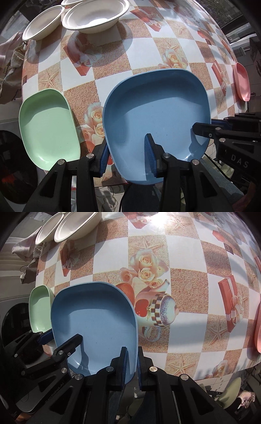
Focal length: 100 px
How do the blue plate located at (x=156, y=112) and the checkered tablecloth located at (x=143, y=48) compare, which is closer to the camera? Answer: blue plate
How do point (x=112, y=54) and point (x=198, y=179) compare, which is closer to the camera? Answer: point (x=198, y=179)
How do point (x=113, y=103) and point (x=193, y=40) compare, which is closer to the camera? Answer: point (x=113, y=103)
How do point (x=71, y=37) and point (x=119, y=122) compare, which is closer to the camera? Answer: point (x=119, y=122)
